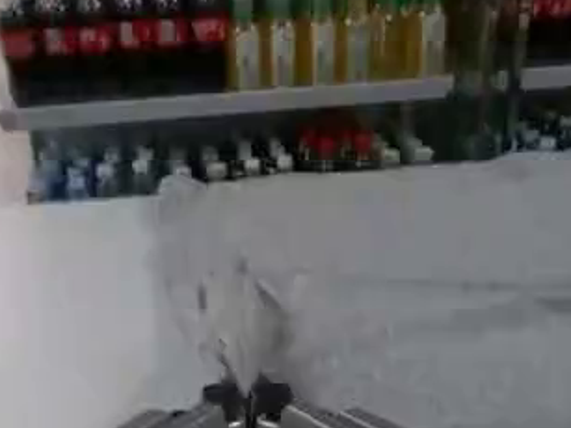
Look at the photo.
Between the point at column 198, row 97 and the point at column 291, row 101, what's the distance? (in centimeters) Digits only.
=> 18
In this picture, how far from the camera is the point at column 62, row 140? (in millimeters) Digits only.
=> 1404
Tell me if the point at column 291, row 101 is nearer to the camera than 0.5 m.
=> no
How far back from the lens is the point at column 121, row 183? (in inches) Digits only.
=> 48
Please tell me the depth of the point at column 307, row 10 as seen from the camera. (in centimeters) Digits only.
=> 121
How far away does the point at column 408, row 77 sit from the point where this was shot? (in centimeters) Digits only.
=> 127
